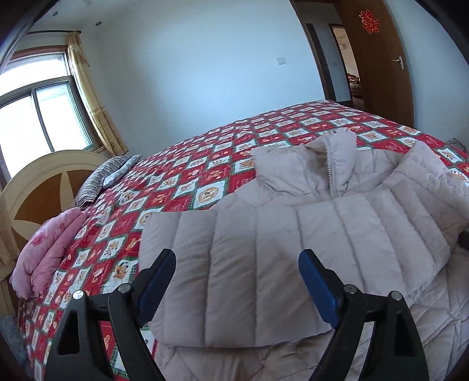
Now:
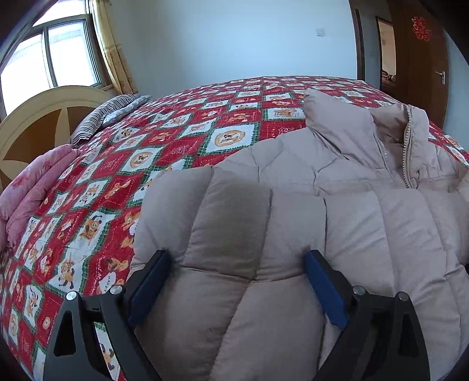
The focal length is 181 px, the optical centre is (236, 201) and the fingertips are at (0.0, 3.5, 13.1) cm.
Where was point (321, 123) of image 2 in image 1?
[261, 174]
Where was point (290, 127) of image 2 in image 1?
[250, 176]
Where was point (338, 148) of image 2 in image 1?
[275, 188]
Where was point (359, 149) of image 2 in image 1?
[289, 185]
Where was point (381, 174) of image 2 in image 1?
[307, 198]
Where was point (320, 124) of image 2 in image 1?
[261, 174]
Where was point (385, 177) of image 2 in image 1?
[310, 199]
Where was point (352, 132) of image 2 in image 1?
[281, 175]
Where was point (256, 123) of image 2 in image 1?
[226, 179]
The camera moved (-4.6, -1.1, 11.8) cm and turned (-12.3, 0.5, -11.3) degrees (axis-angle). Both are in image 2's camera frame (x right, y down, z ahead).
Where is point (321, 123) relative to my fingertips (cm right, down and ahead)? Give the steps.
Match in image 1: (261, 174)
Lens distortion: too large to triangulate
Depth by eye: about 19.0 cm
Right of the camera: about 10.5 cm
Down from the camera: about -9.7 cm
From the fingertips = (right, down, depth) - fingertips = (10.5, -9.7, 19.0) - (0.0, 3.5, 13.1) = (10.5, -13.2, 5.9) cm
Between the fingers? no
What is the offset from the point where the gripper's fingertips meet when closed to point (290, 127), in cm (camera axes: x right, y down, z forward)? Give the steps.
Match in image 1: (250, 176)
Lens distortion: too large to triangulate
Depth by eye: about 28.4 cm
Right of the camera: about 9.4 cm
Down from the camera: about -12.9 cm
From the fingertips = (right, down, depth) - fingertips = (9.4, -12.9, 28.4) - (0.0, 3.5, 13.1) = (9.4, -16.4, 15.3) cm
Between the fingers? no
